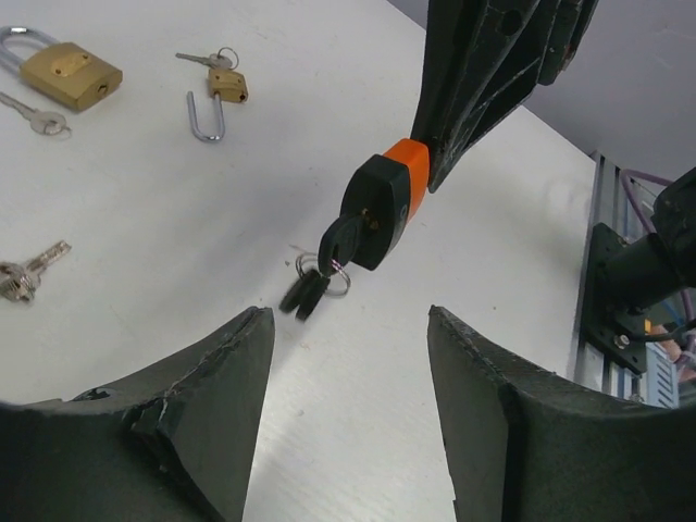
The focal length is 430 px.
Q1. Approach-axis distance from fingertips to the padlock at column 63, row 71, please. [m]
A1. 0.193 m

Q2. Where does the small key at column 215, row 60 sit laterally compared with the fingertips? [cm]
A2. 12.0 cm to the left

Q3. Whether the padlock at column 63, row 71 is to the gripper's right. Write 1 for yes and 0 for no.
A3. 0

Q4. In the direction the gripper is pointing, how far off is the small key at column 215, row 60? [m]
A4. 0.292 m

